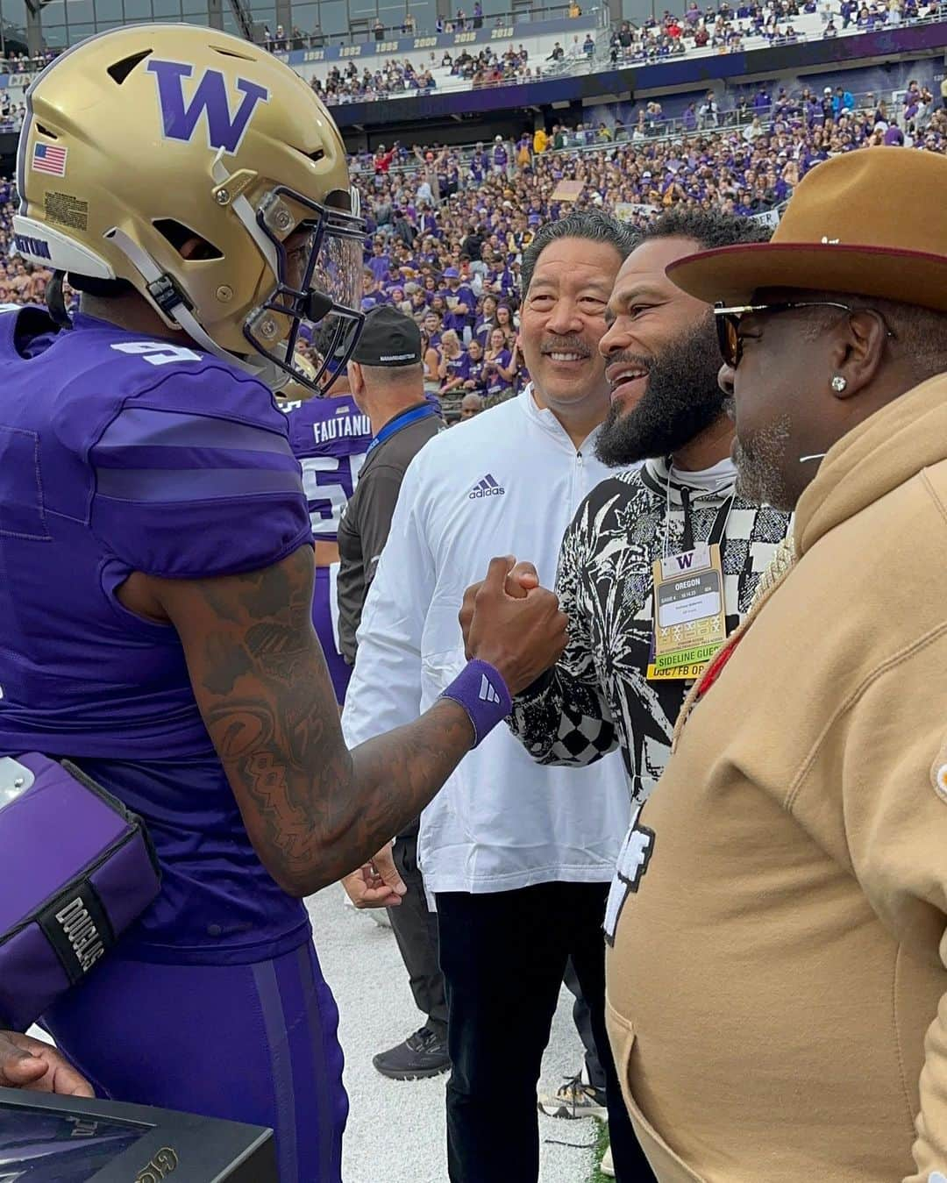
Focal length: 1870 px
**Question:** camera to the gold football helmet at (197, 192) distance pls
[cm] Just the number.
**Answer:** 155.6

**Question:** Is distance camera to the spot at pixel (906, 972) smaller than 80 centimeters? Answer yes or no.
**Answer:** no

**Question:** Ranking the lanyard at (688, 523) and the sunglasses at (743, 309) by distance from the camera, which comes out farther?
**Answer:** lanyard

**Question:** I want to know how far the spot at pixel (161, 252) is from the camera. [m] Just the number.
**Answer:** 1.557

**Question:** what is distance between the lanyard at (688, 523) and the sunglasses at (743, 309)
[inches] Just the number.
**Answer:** 17.1

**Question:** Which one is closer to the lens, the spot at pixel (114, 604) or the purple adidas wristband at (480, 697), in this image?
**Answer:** spot at pixel (114, 604)

